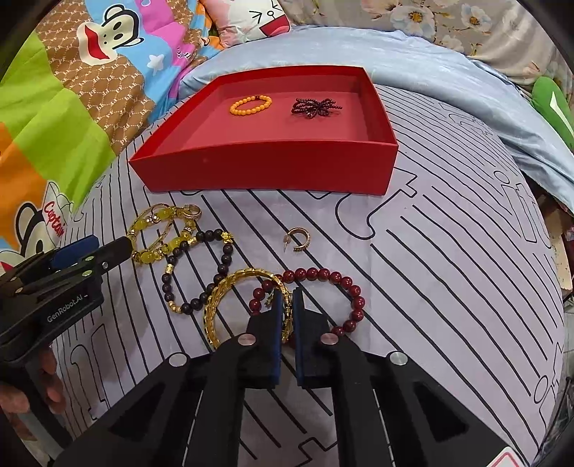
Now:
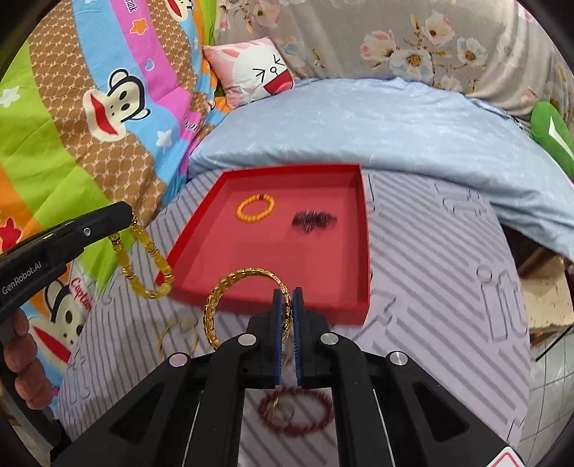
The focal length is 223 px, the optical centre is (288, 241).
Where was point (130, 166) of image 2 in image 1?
[119, 84]
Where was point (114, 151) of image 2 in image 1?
[104, 71]
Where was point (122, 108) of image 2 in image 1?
[115, 37]
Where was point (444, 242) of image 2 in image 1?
[456, 142]
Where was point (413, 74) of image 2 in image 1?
[413, 30]
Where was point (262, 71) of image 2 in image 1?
[259, 13]
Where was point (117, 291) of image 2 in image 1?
[90, 205]
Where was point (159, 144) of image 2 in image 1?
[150, 66]
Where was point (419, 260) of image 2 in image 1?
[434, 149]
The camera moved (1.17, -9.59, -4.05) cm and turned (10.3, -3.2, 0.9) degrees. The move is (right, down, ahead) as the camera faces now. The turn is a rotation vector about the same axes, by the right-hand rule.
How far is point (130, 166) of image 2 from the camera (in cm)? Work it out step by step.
Same point in image 1: (119, 84)
Lens distortion: too large to triangulate
Estimated depth ~ 37.9 cm
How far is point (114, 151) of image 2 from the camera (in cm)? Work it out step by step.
Same point in image 1: (104, 71)
Lens distortion: too large to triangulate
Estimated depth ~ 34.3 cm
